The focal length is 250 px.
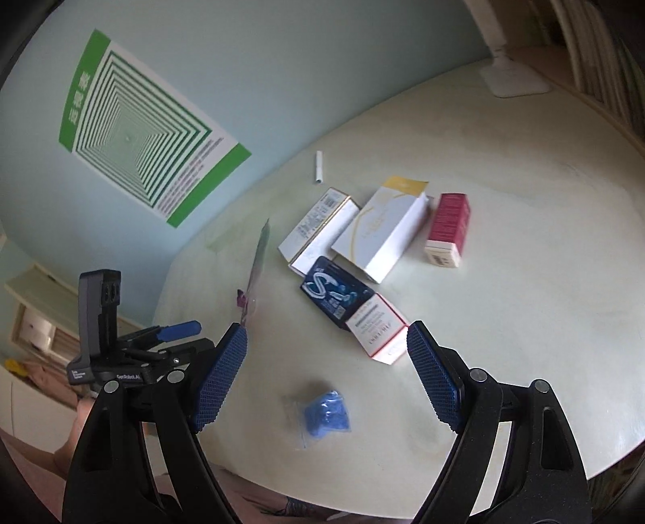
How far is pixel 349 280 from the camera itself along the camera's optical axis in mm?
257

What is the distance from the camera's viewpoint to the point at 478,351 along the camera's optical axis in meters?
0.161

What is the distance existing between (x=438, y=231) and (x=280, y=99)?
0.480 m

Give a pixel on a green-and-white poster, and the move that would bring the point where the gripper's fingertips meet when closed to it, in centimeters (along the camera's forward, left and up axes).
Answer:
(136, 133), offset (35.2, 54.5, 40.8)

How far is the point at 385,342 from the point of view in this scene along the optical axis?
7.05 inches

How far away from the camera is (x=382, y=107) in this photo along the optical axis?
447mm

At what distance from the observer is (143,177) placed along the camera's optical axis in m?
0.615

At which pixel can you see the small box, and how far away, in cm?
(379, 330), 18.7 cm

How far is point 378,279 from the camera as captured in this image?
0.821 ft

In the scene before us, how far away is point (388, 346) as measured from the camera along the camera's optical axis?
0.595ft

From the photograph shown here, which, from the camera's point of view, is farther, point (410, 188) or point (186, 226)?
point (186, 226)

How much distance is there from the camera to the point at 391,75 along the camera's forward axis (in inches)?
16.16

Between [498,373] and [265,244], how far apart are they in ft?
1.338

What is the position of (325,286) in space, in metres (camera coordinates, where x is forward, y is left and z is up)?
(0.275, 0.001, -0.026)

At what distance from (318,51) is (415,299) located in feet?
1.665

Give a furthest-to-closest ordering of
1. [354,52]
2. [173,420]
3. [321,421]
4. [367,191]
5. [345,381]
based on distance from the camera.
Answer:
[354,52], [367,191], [345,381], [321,421], [173,420]

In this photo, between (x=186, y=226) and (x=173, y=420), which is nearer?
(x=173, y=420)

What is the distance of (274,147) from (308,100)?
0.155 m

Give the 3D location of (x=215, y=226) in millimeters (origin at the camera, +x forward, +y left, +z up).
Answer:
(708, 340, 112)
